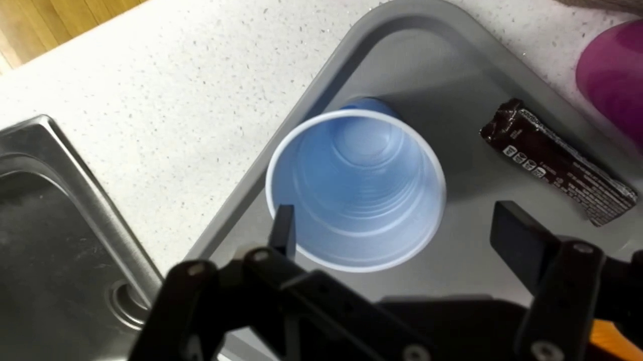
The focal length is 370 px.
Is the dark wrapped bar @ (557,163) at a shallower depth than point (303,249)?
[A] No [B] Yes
A
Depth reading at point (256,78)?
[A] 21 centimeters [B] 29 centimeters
B
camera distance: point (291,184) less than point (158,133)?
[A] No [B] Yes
B
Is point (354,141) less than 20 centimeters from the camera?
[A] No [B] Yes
A
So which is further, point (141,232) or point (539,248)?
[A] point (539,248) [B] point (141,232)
B
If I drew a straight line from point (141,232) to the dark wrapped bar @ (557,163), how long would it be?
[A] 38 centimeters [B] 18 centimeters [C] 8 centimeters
A
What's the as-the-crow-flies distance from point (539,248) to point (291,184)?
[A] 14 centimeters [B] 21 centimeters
A
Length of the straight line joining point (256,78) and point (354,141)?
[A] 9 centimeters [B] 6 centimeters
A
